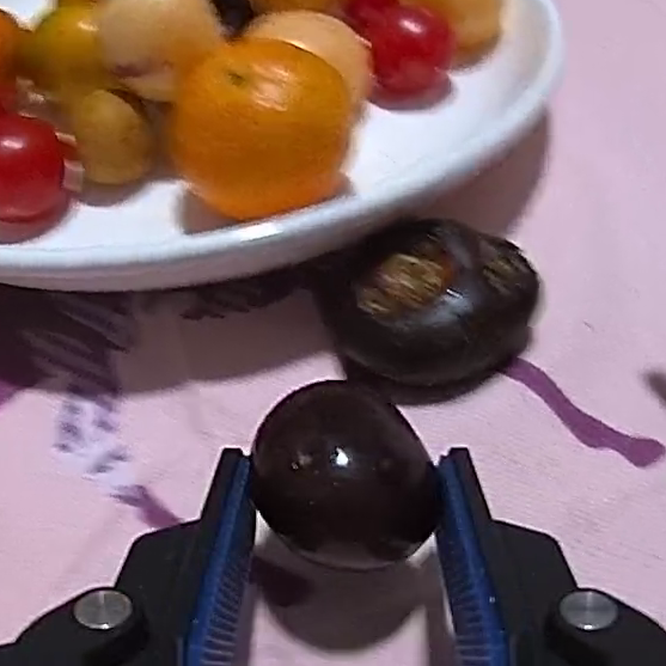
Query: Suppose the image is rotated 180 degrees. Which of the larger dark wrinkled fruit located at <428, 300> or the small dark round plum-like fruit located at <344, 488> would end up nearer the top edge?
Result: The small dark round plum-like fruit
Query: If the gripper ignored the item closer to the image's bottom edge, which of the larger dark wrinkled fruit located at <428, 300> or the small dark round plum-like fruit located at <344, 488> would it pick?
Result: The larger dark wrinkled fruit
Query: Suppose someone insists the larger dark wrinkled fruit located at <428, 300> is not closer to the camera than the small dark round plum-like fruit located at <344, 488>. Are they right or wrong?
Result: Right
